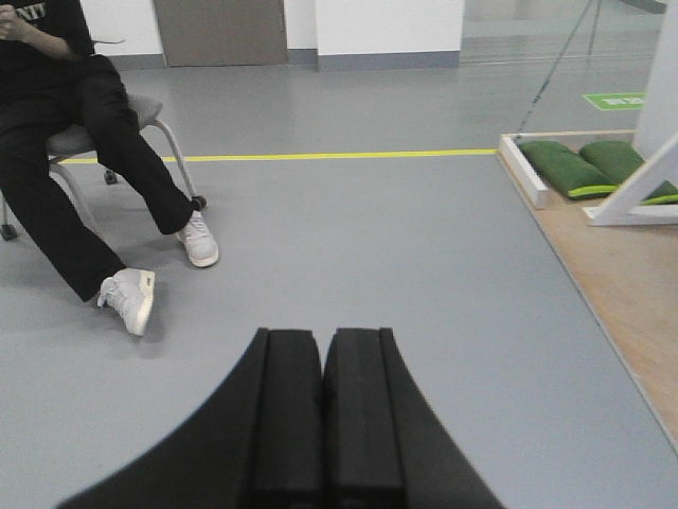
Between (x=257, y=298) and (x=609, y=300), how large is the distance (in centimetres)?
99.1

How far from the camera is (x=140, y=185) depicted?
156.6 centimetres

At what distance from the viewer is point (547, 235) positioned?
1.748 meters

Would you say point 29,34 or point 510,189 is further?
point 510,189

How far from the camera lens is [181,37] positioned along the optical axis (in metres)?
3.785

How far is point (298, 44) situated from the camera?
147.95 inches

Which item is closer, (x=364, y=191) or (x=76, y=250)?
(x=76, y=250)

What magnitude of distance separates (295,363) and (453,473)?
4.3cm

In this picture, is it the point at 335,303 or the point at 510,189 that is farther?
the point at 510,189

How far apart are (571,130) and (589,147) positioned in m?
0.441

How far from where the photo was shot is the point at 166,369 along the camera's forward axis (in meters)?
1.331

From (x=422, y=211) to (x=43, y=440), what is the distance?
1.356 m

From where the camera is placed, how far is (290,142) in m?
2.580

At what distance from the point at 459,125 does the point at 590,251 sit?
117.6 centimetres

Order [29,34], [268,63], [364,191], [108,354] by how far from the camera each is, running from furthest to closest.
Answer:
1. [268,63]
2. [364,191]
3. [29,34]
4. [108,354]

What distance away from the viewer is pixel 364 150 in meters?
2.457

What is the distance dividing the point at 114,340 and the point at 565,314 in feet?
4.026

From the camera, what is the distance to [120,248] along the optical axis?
182.9 cm

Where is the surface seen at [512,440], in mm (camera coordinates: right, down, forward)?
(391, 441, 1109)

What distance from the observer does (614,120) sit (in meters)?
2.645

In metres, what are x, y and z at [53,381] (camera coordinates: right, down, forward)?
(-0.682, 0.375, 1.318)

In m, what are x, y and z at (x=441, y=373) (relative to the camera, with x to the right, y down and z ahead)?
(0.279, 0.346, 1.273)

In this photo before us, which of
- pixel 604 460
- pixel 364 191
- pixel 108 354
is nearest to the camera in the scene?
pixel 604 460
